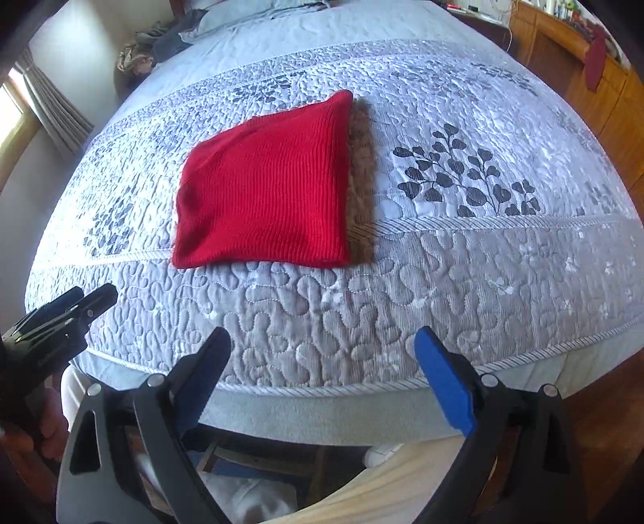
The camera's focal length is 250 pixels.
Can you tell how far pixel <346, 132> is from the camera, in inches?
10.5 inches from the camera.

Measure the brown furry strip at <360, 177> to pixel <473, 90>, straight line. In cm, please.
About 34.0 centimeters.

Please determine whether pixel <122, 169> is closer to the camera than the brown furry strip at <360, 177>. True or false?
False.

